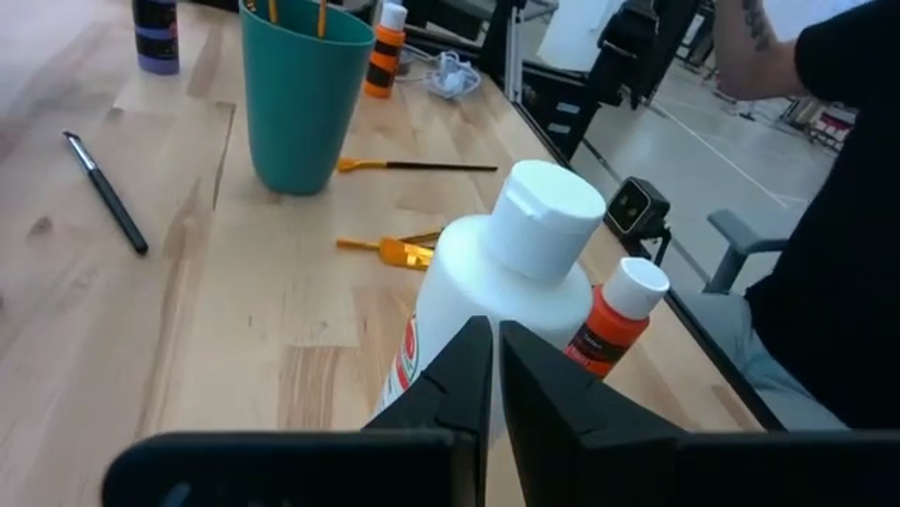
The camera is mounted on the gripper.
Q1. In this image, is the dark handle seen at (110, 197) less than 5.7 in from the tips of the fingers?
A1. no

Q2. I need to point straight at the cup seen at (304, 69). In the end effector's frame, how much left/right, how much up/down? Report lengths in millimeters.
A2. left 104 mm / up 69 mm

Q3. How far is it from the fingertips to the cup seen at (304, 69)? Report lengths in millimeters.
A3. 243 mm

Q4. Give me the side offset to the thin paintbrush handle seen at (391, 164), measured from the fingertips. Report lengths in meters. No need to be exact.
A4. left 0.07 m

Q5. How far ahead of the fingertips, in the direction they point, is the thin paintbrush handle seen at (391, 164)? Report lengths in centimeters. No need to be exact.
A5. 33 cm

